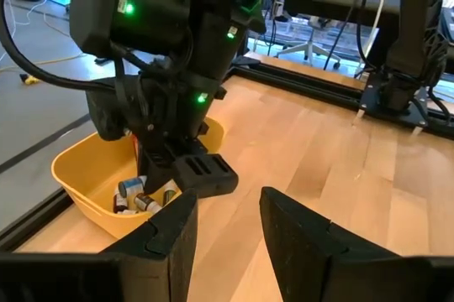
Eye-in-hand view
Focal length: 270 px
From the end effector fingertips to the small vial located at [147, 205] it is 0.225 m.
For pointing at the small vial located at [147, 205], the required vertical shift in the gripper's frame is down.
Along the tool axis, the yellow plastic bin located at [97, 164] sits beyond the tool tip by 0.254 m.
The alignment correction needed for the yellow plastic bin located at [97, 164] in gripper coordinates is 0.164 m left and 0.088 m down.
